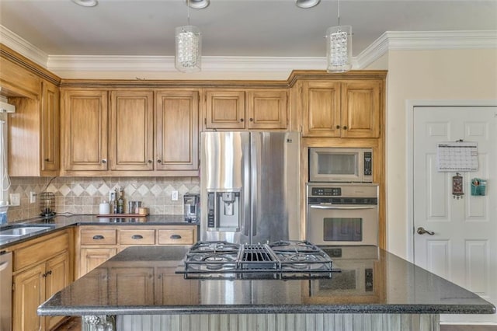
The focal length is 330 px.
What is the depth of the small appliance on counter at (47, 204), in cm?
360.4
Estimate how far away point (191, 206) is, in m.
3.396
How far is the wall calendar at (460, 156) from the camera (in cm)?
309.0
